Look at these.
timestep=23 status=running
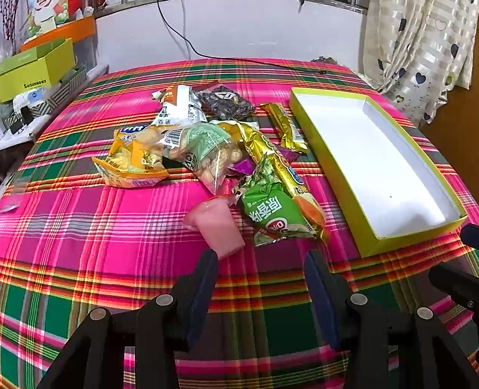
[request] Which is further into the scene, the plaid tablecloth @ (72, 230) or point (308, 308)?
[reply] The plaid tablecloth @ (72, 230).
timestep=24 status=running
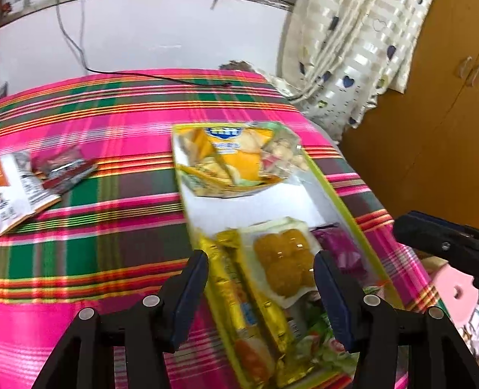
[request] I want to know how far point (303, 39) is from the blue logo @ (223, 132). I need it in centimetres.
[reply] 60.9 cm.
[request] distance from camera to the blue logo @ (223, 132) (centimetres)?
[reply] 22.2 cm.
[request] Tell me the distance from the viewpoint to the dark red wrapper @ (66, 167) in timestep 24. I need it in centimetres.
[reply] 18.6 cm.
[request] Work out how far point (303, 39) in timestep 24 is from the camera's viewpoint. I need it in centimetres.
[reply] 59.5 cm.
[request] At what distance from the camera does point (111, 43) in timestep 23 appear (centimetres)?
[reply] 64.5 cm.
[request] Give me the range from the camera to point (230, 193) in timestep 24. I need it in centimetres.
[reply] 22.1 cm.
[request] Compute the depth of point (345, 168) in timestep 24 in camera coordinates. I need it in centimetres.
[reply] 33.8 cm.
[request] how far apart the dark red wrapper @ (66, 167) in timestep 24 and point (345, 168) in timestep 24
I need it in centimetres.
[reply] 37.7 cm.
